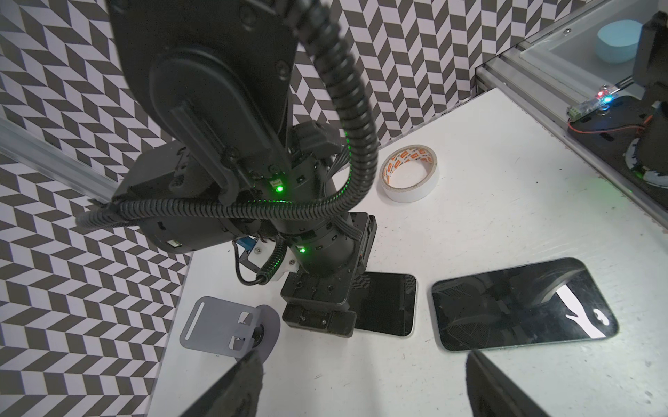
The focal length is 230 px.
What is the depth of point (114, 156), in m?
0.421
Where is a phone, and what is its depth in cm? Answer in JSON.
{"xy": [537, 303], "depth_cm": 22.2}
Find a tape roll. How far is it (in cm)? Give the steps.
Pixel: (416, 152)
Opposite edges: (381, 182), (437, 166)
Span in pixels = sqrt((437 - 381)^2 + (182 - 166)^2) = 58 px
Physical span ≈ 8.5 cm
Distance from the camera = focal length * physical span / span in pixels = 230 * 8.5 / 58 = 33.7 cm
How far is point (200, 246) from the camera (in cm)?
16.9
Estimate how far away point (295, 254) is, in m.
0.191
